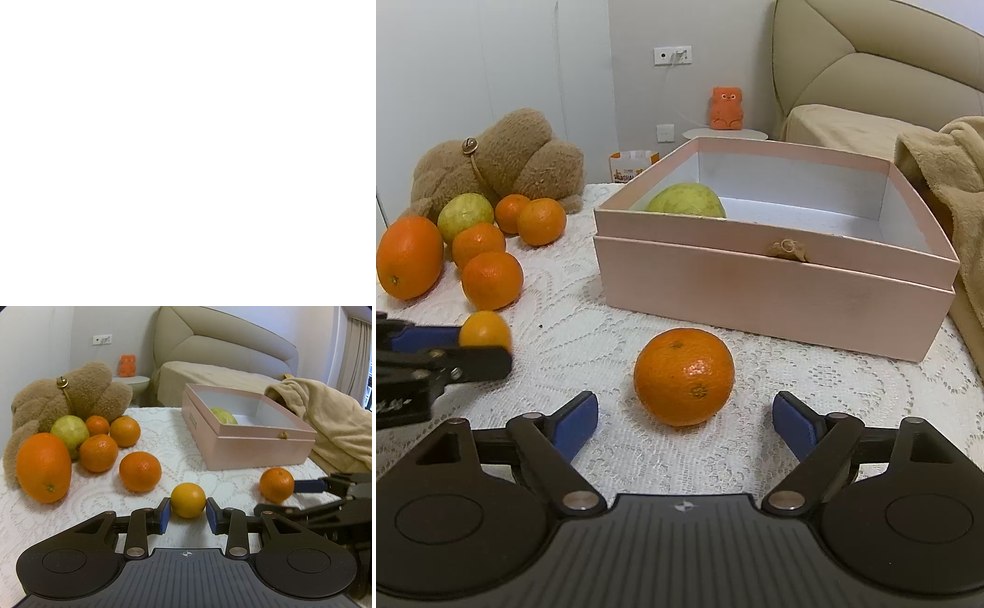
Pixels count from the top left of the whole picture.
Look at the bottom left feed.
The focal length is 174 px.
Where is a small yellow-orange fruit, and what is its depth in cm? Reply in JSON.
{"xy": [187, 500], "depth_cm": 13.8}
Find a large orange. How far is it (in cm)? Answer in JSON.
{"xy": [43, 466], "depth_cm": 11.8}
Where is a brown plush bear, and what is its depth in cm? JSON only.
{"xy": [69, 396], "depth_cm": 20.5}
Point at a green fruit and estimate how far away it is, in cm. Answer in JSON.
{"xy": [69, 433], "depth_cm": 17.8}
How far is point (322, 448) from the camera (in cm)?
28.3
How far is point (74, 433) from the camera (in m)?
0.182
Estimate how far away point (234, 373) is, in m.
1.026
